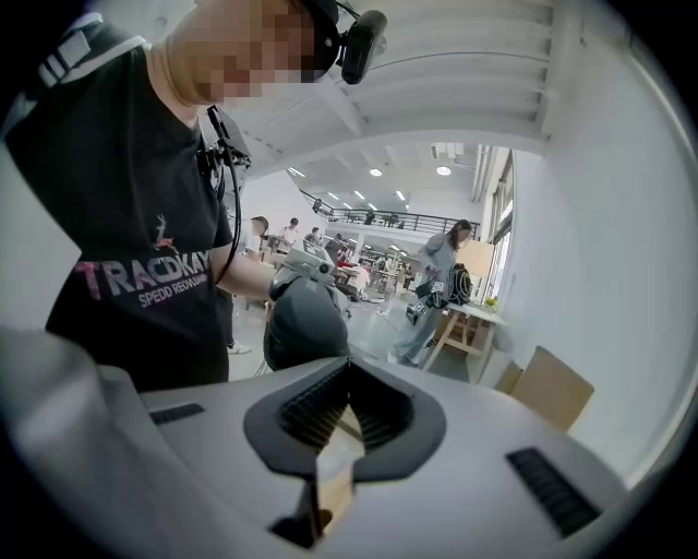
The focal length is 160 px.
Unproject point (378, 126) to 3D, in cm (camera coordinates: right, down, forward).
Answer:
(31.2, -155.2, 134.0)

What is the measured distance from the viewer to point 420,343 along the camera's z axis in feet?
4.75

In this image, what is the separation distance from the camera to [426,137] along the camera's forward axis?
1.29 metres

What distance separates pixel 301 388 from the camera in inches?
2.67

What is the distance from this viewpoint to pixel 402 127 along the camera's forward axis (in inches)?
50.27

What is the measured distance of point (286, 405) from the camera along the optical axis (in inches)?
2.26

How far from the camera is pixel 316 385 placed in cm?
7.4

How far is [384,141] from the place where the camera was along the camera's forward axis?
1.52 metres

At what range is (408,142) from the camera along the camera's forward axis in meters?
1.44

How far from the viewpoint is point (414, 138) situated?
1357 millimetres
